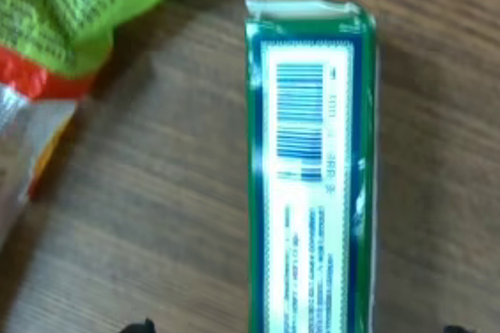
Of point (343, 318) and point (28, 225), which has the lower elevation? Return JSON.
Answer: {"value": "point (28, 225)"}
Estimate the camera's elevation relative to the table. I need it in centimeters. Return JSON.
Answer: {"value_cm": 14.2}
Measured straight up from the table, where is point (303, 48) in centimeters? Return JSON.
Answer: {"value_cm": 3.7}
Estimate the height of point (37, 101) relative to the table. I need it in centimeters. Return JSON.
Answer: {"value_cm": 2.2}
